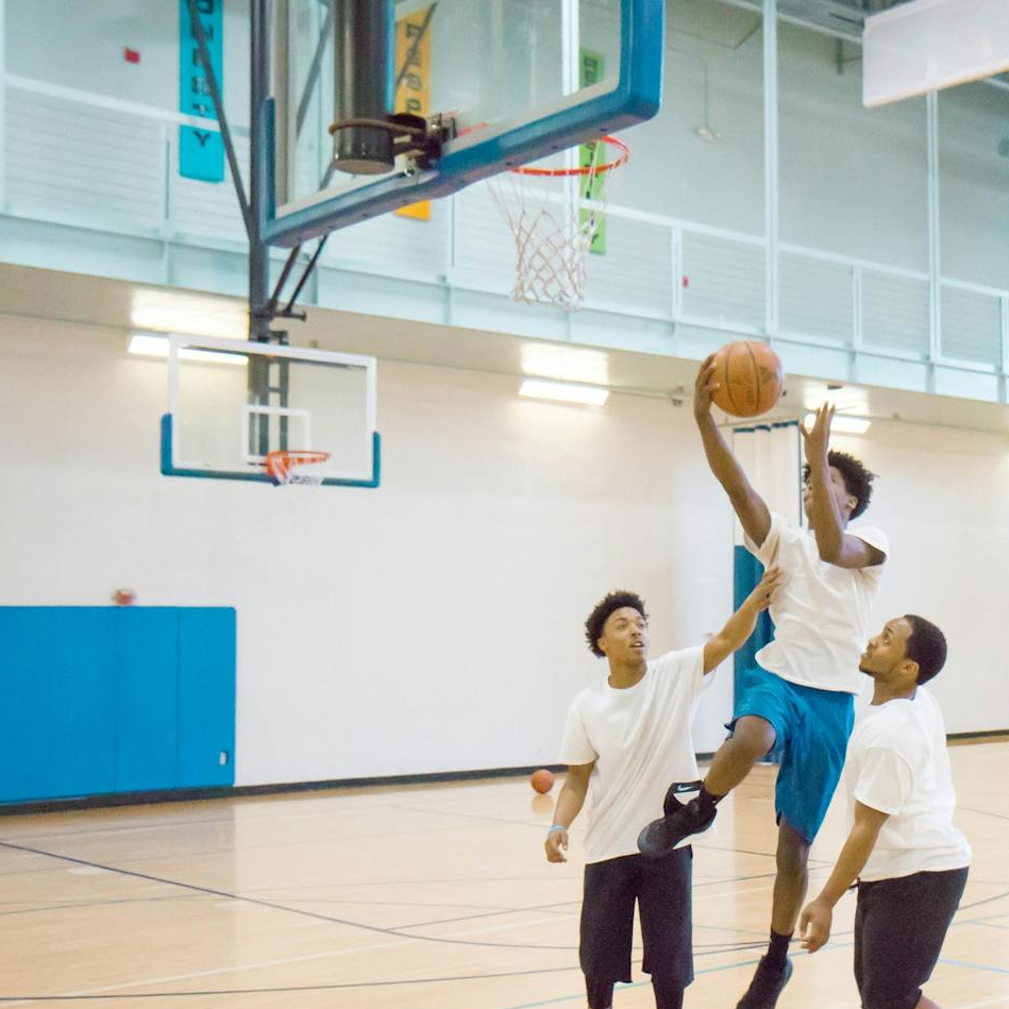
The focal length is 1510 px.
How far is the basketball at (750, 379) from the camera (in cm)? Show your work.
Opposite edges: (745, 339), (745, 418)
Real size ≈ 23.9 cm
Apparent size = 418 - 339 = 79 px
Depth = focal length · real size / apparent size = 1510 · 23.9 / 79 = 456.8 cm
